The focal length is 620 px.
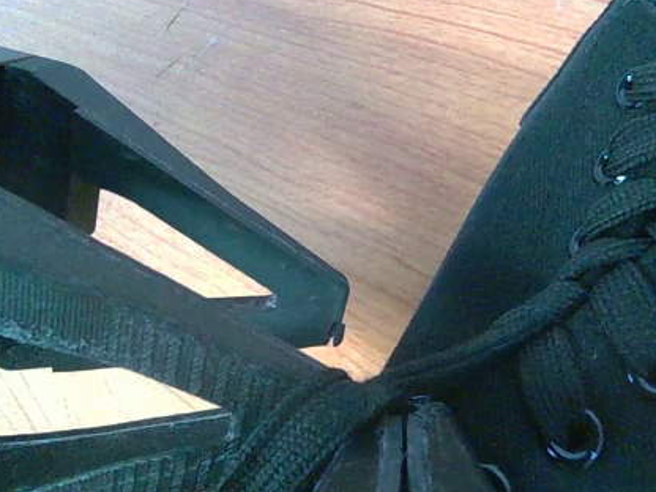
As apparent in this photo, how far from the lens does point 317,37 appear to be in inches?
8.71

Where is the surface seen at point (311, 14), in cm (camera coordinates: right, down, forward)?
(-0.6, -8.5, 22.6)

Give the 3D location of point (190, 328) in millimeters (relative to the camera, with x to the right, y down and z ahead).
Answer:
(-19, 11, 88)

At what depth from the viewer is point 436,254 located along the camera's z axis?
170 millimetres

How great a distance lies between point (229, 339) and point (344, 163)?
0.11 meters

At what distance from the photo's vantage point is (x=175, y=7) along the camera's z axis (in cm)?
27.3

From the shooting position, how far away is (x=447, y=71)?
18.6 centimetres

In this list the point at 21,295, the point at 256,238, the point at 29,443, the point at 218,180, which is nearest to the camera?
the point at 21,295

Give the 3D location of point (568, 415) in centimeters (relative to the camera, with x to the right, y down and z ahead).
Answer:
(3.7, 2.6, 9.1)

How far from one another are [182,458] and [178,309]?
24 mm

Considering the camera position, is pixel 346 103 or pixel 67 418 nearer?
pixel 346 103

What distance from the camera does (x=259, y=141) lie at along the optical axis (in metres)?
0.22

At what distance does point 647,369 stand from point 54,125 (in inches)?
4.50

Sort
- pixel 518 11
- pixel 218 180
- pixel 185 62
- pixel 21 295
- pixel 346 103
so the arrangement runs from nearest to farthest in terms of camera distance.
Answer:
1. pixel 21 295
2. pixel 518 11
3. pixel 346 103
4. pixel 218 180
5. pixel 185 62

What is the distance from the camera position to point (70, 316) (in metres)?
0.08

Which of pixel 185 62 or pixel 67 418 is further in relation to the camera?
pixel 185 62

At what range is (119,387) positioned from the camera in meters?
0.22

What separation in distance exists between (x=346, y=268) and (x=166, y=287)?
0.321ft

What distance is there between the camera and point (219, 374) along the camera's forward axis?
0.09 meters

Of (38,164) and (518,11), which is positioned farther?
(518,11)

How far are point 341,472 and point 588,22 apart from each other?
0.15m

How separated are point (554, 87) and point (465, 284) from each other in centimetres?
5.0

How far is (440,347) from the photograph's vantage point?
0.12 m
